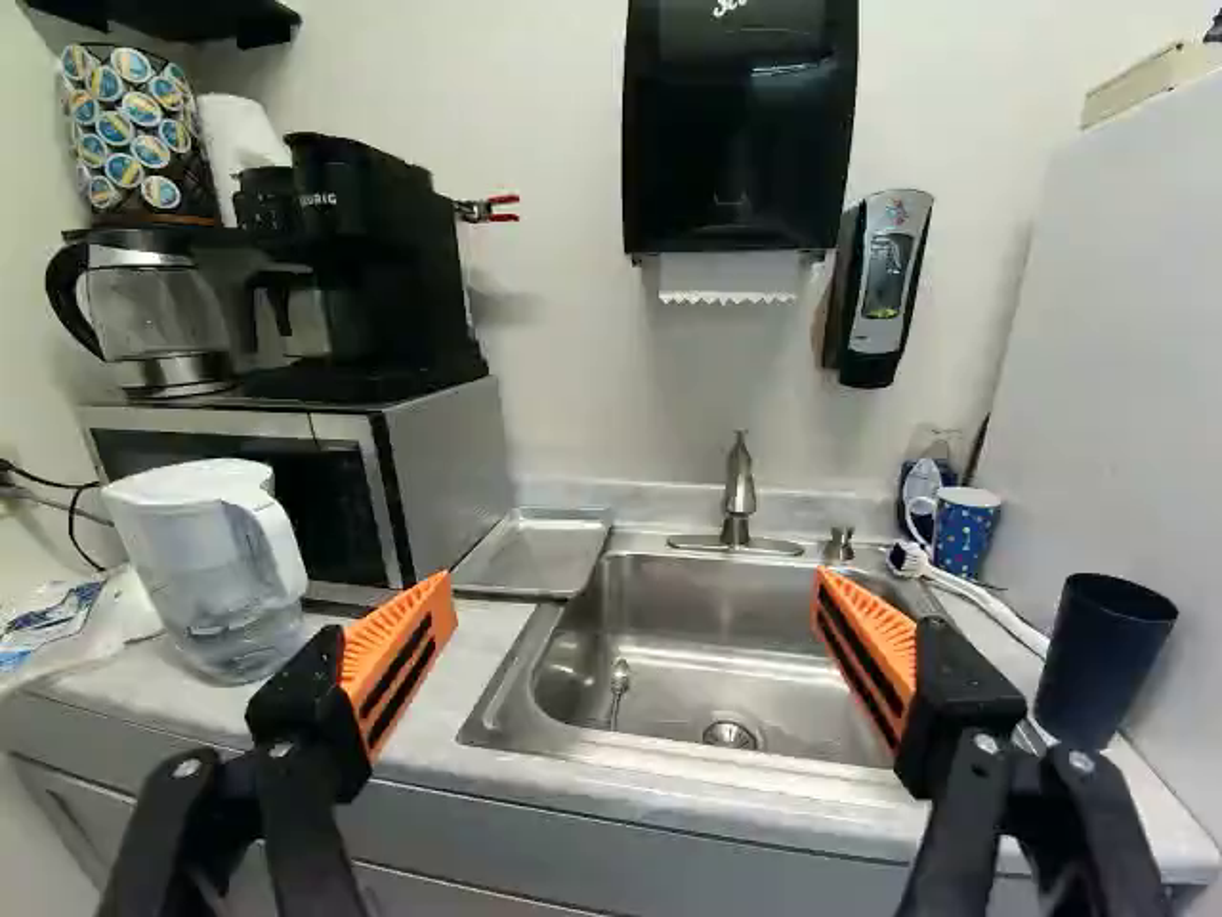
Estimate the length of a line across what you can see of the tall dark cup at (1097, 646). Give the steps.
Physical size ≈ 18.4 cm
Edge pixels: (1052, 738), (1130, 581)
Size in the image = √((1130 − 1052)² + (738 − 581)²) = 175 px
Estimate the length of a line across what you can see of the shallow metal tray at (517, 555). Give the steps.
Physical size ≈ 24.0 cm
Edge pixels: (468, 555), (602, 555)
Size in the image = 602 − 468 = 134 px
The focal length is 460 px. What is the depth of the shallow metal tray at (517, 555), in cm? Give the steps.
Depth = focal length × physical size ÷ size in the image = 460 × 24.0 ÷ 134 = 82.4 cm
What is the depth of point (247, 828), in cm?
10.7
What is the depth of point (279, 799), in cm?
9.4
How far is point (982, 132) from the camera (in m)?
0.678
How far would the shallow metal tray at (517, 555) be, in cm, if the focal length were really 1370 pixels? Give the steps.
Depth = focal length × physical size ÷ size in the image = 1370 × 24.0 ÷ 134 = 245.4 cm
